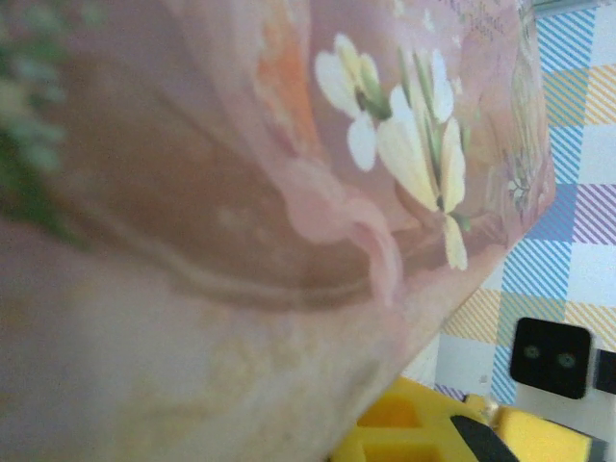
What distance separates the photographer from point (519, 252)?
60.0cm

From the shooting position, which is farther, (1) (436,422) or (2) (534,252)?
(2) (534,252)

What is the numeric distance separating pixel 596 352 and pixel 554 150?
47.7 centimetres

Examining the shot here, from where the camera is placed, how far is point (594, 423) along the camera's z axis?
0.20 meters

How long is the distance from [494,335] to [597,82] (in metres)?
0.42

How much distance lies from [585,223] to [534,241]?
71 millimetres

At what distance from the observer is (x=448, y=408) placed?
0.06 m

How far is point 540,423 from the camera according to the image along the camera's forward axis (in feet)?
0.49

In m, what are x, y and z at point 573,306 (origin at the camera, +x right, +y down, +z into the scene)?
(0.404, 0.111, 0.558)

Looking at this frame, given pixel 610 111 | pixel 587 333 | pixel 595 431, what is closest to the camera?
pixel 595 431

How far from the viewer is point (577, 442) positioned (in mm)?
147

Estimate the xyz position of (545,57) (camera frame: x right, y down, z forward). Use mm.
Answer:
(388, -280, 597)

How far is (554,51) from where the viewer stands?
23.27 inches

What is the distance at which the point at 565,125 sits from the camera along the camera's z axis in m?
0.58

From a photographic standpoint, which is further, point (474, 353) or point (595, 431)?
point (474, 353)

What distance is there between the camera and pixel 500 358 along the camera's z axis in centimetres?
60.5

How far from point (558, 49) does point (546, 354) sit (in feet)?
1.88
